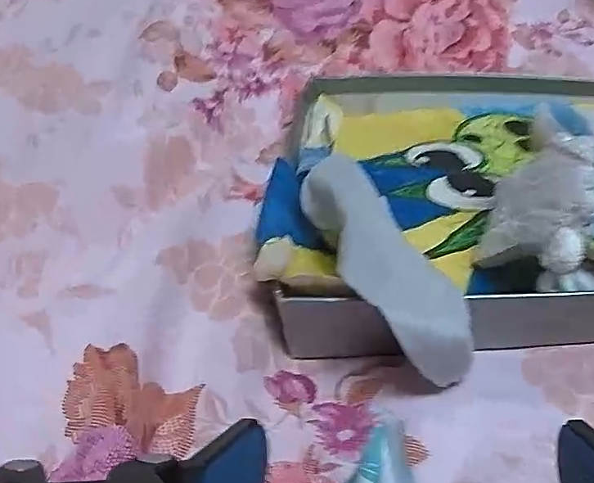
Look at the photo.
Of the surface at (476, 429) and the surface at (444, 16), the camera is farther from the surface at (444, 16).
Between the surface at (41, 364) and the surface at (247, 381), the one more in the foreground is the surface at (41, 364).
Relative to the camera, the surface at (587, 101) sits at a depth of 17.1 inches.
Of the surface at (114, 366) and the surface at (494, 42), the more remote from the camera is the surface at (494, 42).
